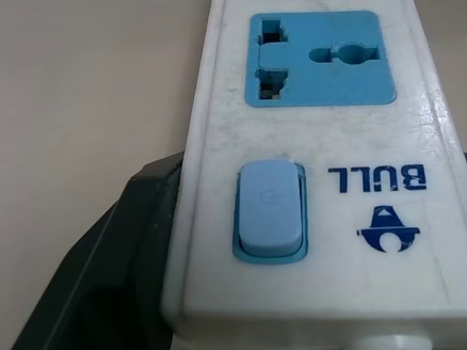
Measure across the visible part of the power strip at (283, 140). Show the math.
True span ≈ 5.6 cm
Edges: (182, 172), (442, 91)
Span in the image = sqrt((442 - 182)^2 + (172 - 91)^2) = 272 px
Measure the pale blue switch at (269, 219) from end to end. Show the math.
True span ≈ 1.7 cm
Edges: (269, 160), (269, 256)
Span in the image = 256 - 160 = 96 px
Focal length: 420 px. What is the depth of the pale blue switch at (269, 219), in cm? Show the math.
Distance = focal length * true span / span in the image = 420 * 1.7 / 96 = 7.4 cm
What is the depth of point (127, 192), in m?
0.07
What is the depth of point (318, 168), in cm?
7.9
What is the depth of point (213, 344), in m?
0.07
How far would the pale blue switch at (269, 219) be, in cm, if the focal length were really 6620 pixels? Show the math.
Distance = focal length * true span / span in the image = 6620 * 1.7 / 96 = 117.2 cm
